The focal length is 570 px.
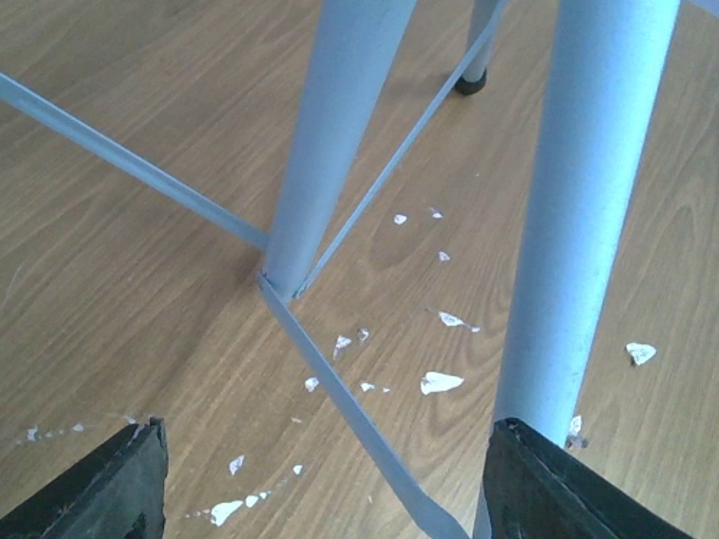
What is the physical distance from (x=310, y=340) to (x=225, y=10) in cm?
22.4

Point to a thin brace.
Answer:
(365,443)

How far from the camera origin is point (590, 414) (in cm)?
29.4

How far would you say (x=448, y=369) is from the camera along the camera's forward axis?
285 mm

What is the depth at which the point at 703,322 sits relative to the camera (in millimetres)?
337

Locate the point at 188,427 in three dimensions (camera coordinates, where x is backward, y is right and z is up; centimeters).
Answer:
(-24.2, -7.4, -6.8)

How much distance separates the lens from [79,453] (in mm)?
227

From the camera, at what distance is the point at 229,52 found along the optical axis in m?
0.336

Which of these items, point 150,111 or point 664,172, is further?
point 664,172

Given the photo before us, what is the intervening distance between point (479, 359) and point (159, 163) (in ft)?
0.639

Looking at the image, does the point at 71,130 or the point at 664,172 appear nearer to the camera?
the point at 71,130

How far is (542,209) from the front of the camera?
0.358 ft

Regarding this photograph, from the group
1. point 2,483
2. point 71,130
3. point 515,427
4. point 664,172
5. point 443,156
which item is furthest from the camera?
point 664,172

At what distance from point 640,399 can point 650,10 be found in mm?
256

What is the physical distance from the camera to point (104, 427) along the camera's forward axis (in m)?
0.233

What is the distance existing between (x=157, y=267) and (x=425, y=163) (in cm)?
16.5

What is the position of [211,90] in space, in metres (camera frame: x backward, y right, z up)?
(-0.321, -0.086, 0.105)

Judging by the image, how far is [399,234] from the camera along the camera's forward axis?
12.25 inches
